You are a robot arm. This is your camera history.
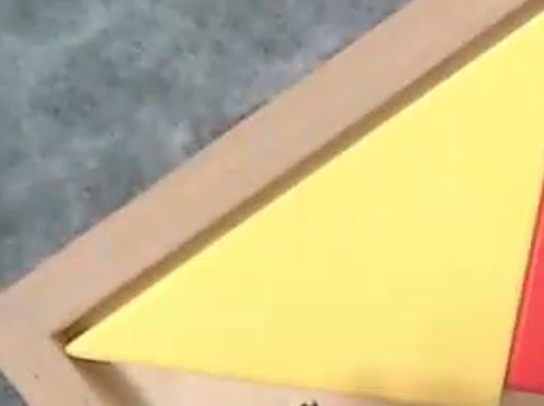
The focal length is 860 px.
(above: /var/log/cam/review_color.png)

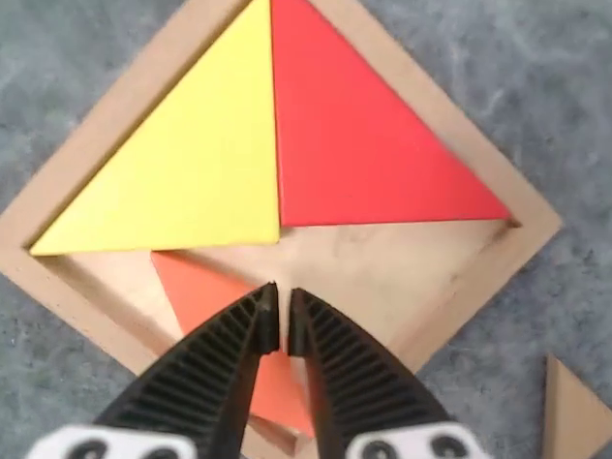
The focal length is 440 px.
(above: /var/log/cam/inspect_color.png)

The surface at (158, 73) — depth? 11.7 cm.
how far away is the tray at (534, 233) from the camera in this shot 13.6 cm.
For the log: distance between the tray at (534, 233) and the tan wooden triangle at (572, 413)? 6.6 cm.
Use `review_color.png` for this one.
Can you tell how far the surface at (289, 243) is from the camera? 13.6 cm.
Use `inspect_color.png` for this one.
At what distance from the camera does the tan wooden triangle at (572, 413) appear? 15.0 cm.
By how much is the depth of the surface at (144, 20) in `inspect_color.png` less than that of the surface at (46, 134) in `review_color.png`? 2.1 cm.
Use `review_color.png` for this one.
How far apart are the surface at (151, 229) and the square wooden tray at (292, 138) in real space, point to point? 2.6 cm.
